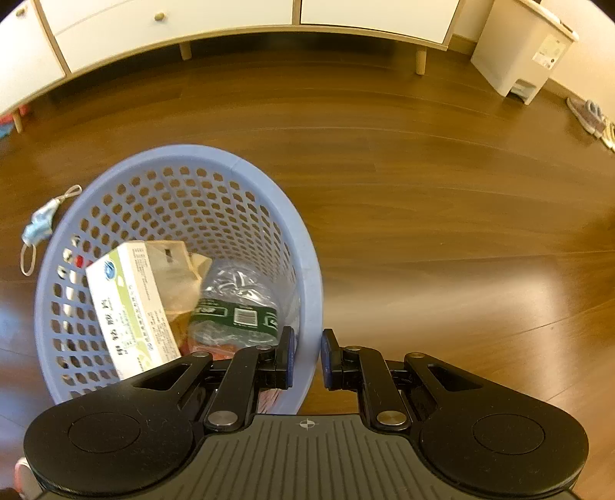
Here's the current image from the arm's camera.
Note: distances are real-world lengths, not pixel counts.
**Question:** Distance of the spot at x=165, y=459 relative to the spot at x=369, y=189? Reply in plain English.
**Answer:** Estimated: 0.473 m.

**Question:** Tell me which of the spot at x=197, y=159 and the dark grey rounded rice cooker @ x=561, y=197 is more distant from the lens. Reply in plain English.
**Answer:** I can't tell, because I don't see any dark grey rounded rice cooker.

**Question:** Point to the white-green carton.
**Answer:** x=131, y=304

